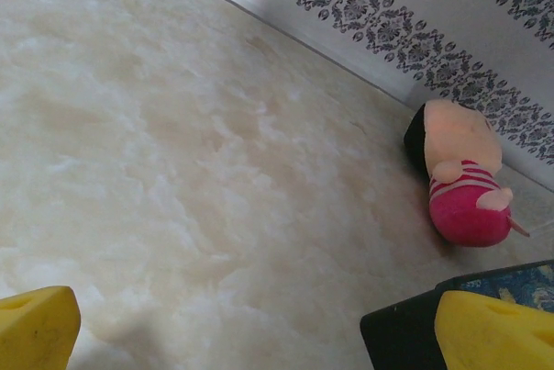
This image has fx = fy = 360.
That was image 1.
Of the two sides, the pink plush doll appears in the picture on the right.
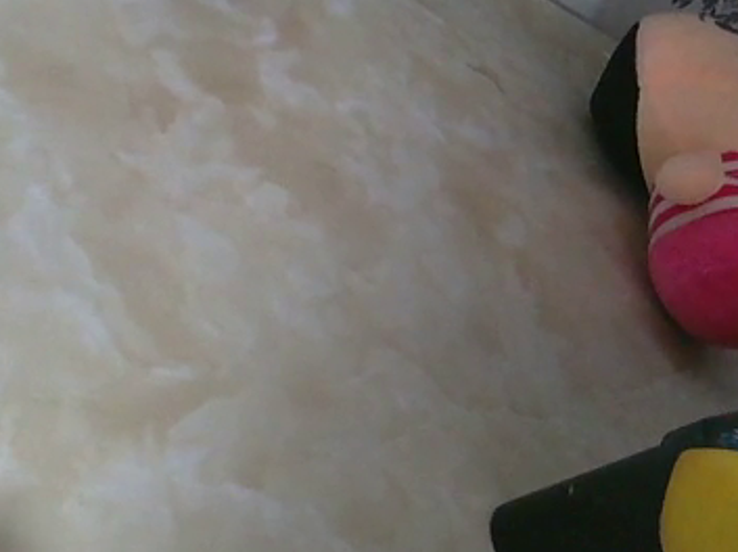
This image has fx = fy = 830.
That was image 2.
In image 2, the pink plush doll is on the right.
